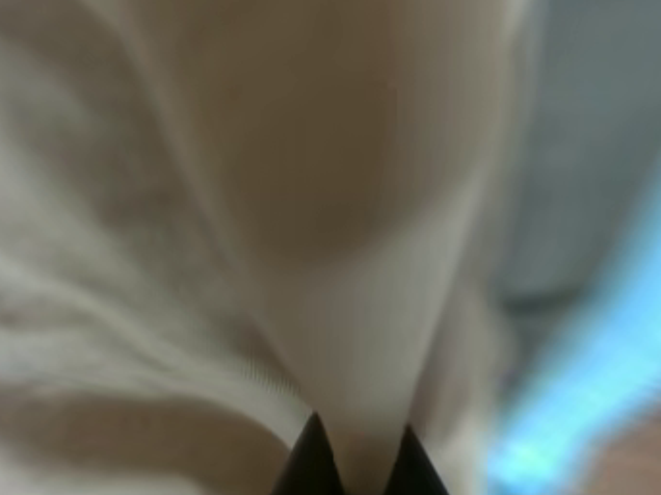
Behind point column 234, row 85, at a greater camera distance, sits point column 110, row 291, by 0.034 m.
As far as I can tell, point column 31, row 108 is 0.224 m from the camera.
Seen from the camera, point column 101, row 27 lies at a depth of 0.210 m.
Point column 239, row 27 is at a depth of 0.203 m.
The z-distance from the camera to point column 648, row 363 is 0.223 m.
Along the camera's viewing axis, point column 128, row 183 is 0.228 m out.
